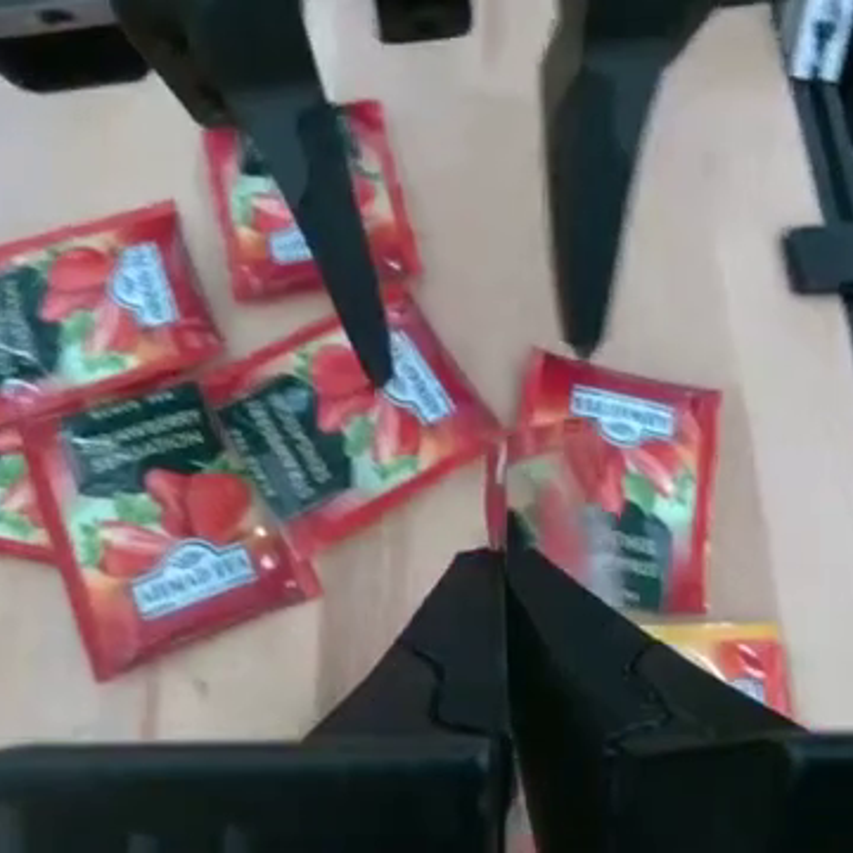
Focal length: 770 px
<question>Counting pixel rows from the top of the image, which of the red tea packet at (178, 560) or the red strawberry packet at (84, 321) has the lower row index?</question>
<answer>the red strawberry packet</answer>
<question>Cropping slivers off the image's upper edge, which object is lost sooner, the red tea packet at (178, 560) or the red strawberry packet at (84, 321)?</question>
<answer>the red strawberry packet</answer>
